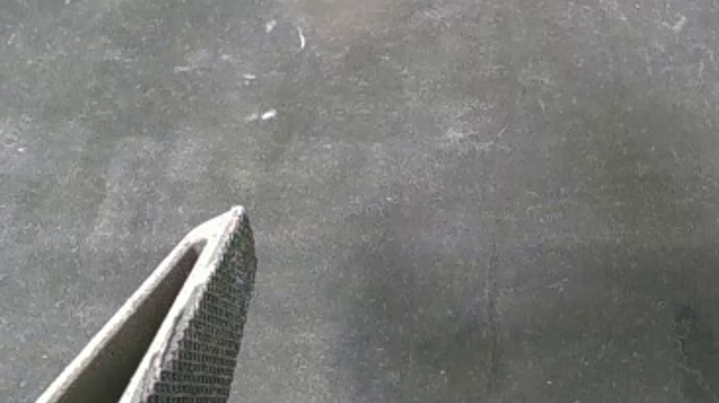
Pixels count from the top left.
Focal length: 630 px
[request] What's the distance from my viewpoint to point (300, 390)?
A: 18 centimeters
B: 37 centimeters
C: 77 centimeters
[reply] A
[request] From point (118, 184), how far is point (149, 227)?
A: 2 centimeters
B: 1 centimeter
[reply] A
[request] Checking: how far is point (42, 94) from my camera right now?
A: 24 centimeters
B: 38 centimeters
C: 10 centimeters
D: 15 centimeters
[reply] A
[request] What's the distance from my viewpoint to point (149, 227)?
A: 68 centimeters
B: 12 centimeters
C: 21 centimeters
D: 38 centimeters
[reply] C
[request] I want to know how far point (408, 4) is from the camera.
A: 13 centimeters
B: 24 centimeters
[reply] B
